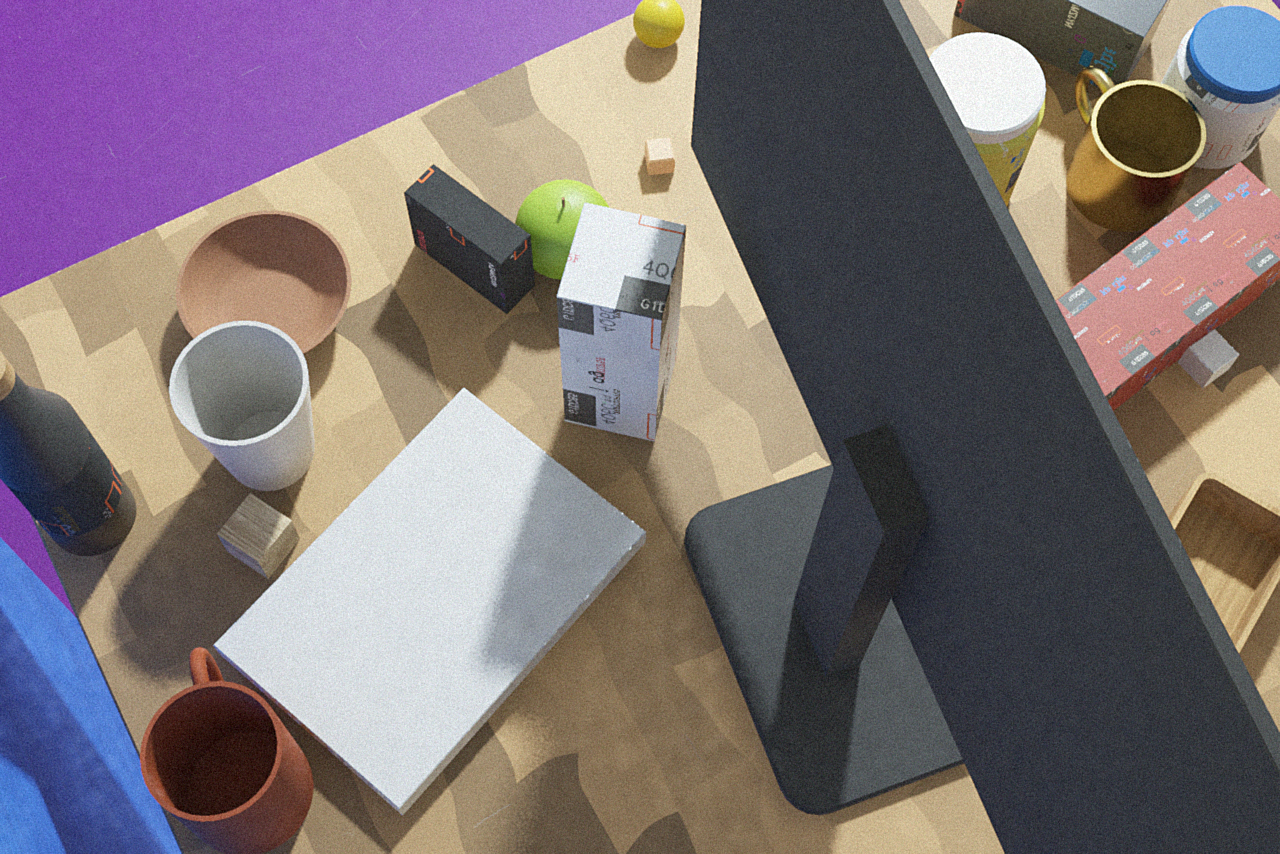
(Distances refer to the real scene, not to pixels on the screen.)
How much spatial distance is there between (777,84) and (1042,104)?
34.9 centimetres

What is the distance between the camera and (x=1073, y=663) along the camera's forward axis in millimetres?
762

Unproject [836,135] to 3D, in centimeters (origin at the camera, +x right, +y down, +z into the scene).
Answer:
(9.5, -14.1, 84.5)

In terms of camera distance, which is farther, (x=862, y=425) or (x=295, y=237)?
(x=295, y=237)

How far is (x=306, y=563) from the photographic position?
1.151 metres

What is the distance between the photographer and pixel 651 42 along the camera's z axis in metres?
1.324

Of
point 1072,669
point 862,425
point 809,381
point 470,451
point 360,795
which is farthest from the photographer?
point 470,451

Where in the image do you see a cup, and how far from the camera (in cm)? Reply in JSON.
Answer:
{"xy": [247, 402], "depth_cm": 119.7}

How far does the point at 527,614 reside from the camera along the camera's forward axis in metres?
1.139

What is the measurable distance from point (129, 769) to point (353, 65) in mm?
991

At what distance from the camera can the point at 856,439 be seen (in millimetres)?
910

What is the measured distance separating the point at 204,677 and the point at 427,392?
0.277 metres

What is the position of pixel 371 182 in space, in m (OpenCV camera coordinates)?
(-0.199, -0.182, 1.294)

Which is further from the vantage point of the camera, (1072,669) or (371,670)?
(371,670)

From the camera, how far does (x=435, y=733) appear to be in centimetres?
110.6

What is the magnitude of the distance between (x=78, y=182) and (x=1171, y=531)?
179.3 cm

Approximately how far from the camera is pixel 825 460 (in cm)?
120.9

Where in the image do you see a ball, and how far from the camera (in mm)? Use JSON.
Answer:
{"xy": [658, 22], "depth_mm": 1312}

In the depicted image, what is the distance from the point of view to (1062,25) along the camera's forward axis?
130.1cm
